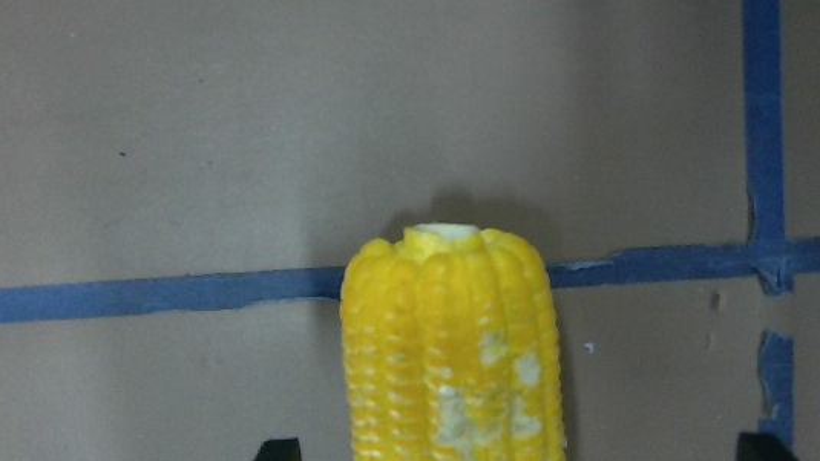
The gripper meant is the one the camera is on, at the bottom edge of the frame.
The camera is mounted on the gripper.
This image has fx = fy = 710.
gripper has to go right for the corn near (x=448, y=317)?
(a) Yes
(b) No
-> (b) No
